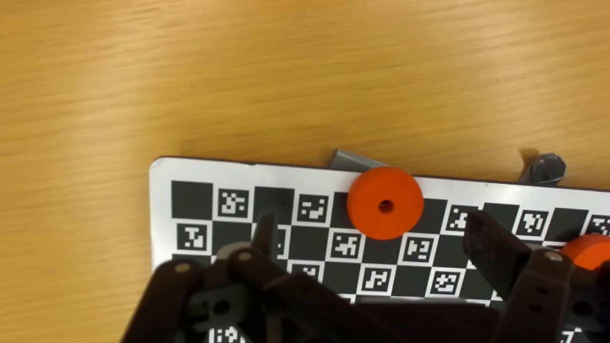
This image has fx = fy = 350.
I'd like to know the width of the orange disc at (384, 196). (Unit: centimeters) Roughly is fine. Probably around 4 cm.
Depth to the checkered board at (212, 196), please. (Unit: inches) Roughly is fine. Estimated at 7 in.
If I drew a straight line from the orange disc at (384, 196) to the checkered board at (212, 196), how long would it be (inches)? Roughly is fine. About 3 in.
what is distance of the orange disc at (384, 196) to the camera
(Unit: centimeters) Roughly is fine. Estimated at 17 cm.
